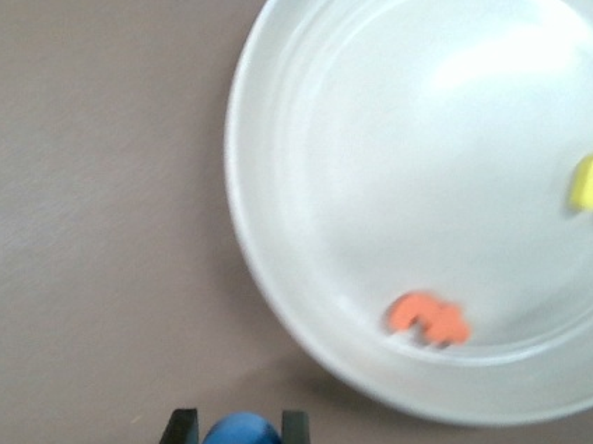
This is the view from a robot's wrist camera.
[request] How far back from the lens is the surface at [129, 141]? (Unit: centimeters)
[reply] approx. 21.2cm
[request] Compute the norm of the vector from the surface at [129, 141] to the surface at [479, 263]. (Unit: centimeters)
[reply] approx. 14.6cm
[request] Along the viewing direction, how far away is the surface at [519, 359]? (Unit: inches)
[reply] approx. 8.4in
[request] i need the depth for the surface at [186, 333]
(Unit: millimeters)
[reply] approx. 213mm
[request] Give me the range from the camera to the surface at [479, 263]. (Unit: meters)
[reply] approx. 0.216m
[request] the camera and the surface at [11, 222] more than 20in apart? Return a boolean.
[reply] false
